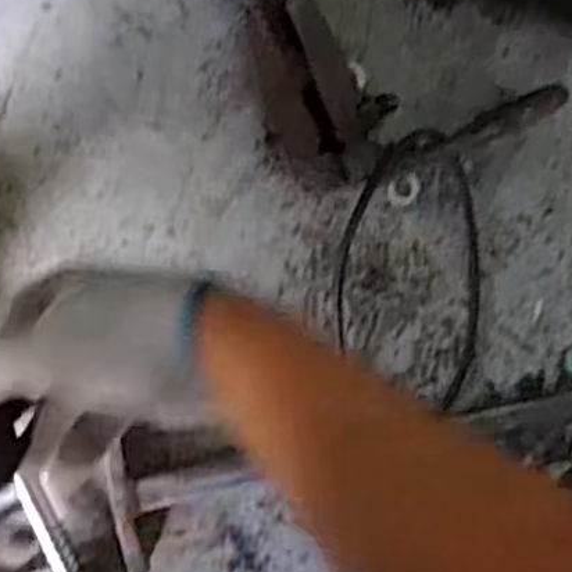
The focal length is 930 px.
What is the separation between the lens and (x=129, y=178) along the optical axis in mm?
608

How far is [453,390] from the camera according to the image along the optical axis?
2.090 ft

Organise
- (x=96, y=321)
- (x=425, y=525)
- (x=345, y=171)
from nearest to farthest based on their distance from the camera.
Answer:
(x=425, y=525)
(x=96, y=321)
(x=345, y=171)

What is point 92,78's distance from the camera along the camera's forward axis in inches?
23.66

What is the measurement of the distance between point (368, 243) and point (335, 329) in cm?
6.3

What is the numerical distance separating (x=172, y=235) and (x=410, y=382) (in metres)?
0.188

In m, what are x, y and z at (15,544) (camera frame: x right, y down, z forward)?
(-0.173, 0.165, 0.600)

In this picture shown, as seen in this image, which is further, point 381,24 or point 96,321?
point 381,24

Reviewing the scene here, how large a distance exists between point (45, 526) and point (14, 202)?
207 millimetres

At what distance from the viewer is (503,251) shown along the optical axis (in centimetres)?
64.3

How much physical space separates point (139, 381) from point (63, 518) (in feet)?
0.654

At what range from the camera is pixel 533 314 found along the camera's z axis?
647 millimetres

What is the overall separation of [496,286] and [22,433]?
0.329 meters

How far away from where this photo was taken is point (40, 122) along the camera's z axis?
1.966 feet

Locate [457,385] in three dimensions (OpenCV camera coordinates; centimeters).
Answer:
(11.5, 6.6, 63.6)

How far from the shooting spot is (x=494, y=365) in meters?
0.640

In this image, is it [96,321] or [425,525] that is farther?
[96,321]

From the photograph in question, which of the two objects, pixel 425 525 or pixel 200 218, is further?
pixel 200 218

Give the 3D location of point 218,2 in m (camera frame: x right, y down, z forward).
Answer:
(-0.045, -0.191, 0.612)

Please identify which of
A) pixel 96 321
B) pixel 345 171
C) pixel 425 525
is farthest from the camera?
pixel 345 171

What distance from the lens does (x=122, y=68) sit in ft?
1.985

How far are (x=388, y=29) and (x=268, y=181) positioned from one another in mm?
134

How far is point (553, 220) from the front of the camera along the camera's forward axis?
65.0cm
